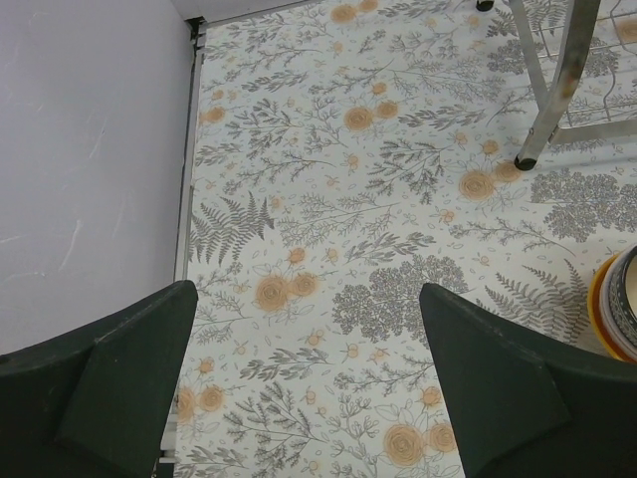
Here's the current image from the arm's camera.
Left or right: where is the dish rack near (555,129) relative to the jaws? Tell me briefly.
My answer: right.
With 12 cm more along my pointing direction, would I still be short of the dish rack?
Yes
